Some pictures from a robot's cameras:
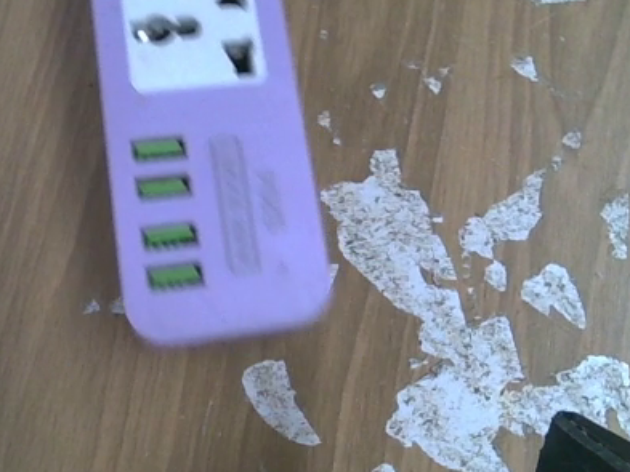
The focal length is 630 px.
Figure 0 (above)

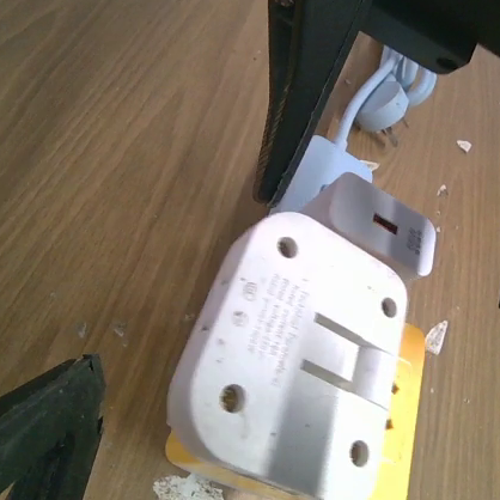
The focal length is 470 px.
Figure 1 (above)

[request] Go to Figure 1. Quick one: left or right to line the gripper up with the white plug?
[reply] Right
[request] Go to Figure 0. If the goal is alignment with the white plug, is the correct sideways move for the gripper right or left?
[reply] Left
